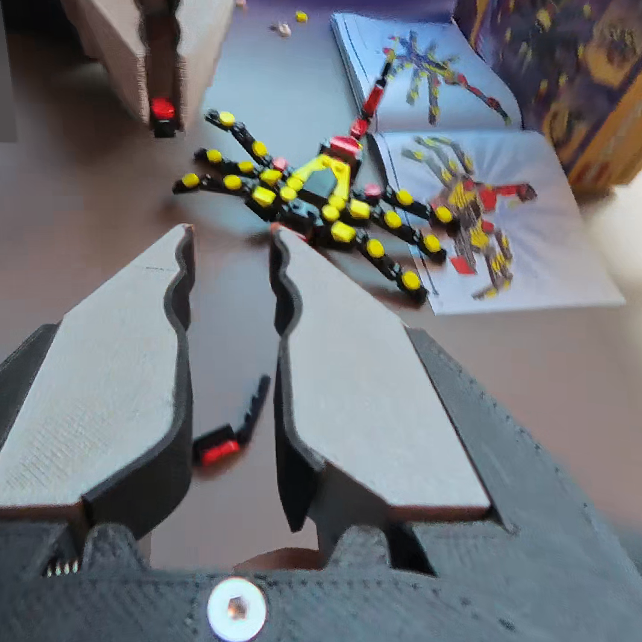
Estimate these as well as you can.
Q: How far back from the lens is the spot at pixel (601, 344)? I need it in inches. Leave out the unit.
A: 10.4
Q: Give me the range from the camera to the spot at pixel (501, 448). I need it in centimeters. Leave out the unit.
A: 8.0
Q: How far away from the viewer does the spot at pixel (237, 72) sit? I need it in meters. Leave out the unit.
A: 0.325
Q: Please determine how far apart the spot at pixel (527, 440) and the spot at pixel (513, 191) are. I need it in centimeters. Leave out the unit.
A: 24.9
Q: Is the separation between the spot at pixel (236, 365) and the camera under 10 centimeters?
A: no
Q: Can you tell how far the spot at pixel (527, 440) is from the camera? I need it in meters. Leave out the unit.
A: 0.081
